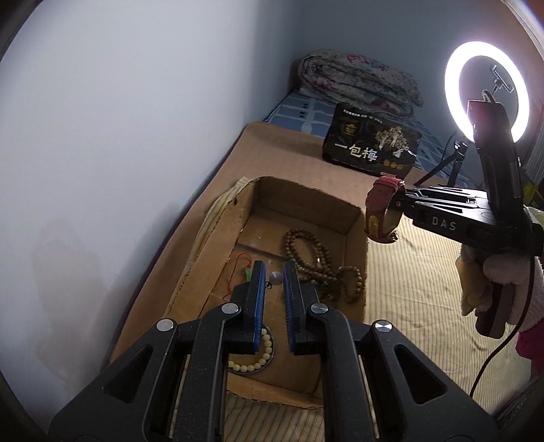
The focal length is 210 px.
[request] When you look at this picture and think about how far things are from the camera, which would you say is nearer, the spot at pixel [403, 75] or the spot at pixel [158, 249]? Reply in plain English.
[reply] The spot at pixel [158, 249] is the nearer one.
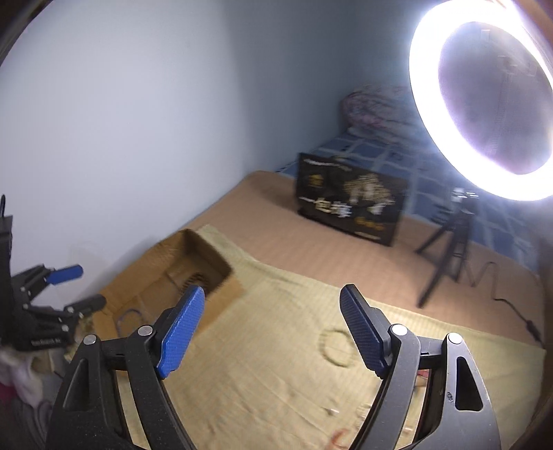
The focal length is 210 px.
[request] When you look at this picture and think about how far things are from the camera, which would you say is nearer, the spot at pixel [311, 77] or the spot at pixel [335, 250]? Reply in plain English.
[reply] The spot at pixel [335, 250] is the nearer one.
